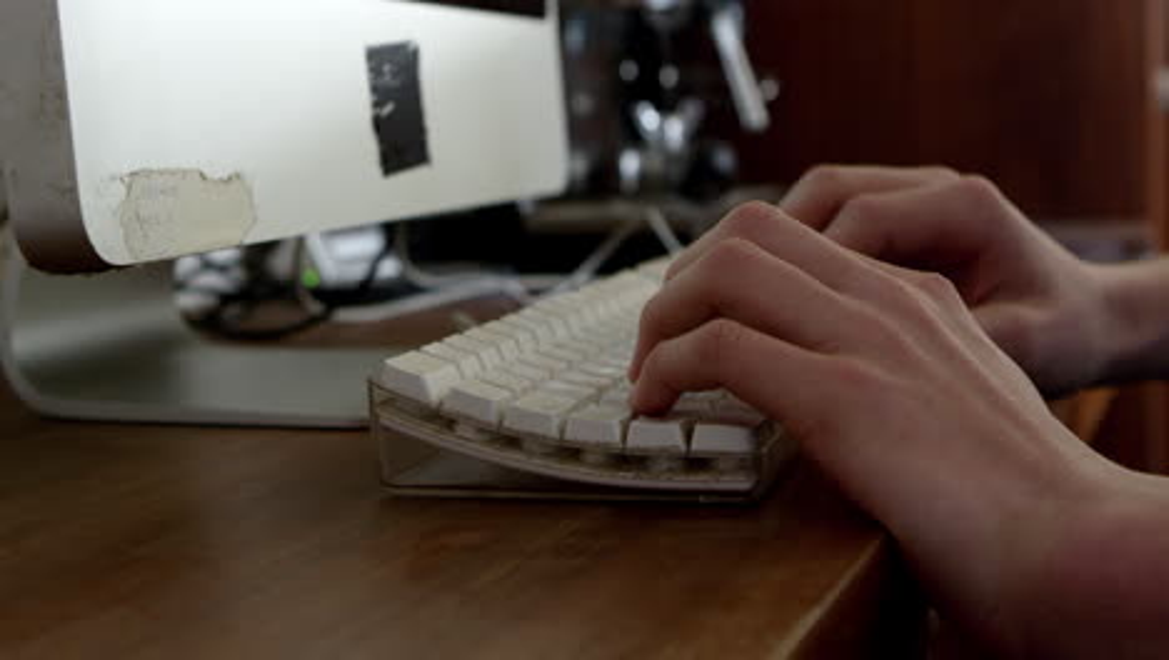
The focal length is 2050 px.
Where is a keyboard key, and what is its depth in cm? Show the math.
Pixel: (420, 376)
Opposite edges: (380, 373), (460, 378)
Span in the image = √((460 − 380)² + (378 − 373)²) = 80 px
Actual span ≈ 3.0 cm
Distance = focal length × actual span / span in the image = 2050 × 3.0 / 80 = 76.9 cm
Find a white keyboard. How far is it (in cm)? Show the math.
Pixel: (575, 401)
Opposite edges: (385, 366), (790, 446)
Span in the image = √((790 − 385)² + (446 − 366)²) = 413 px
Actual span ≈ 15.4 cm
Distance = focal length × actual span / span in the image = 2050 × 15.4 / 413 = 76.4 cm
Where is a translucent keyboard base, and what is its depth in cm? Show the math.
Pixel: (550, 463)
Opposite edges: (380, 448), (775, 478)
Span in the image = √((775 − 380)² + (478 − 448)²) = 396 px
Actual span ≈ 14.8 cm
Distance = focal length × actual span / span in the image = 2050 × 14.8 / 396 = 76.6 cm
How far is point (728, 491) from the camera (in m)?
0.740
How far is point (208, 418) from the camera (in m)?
0.929
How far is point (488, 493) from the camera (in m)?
0.769
